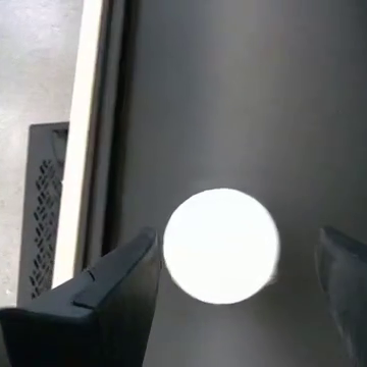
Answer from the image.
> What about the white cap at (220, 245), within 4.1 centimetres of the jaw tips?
yes
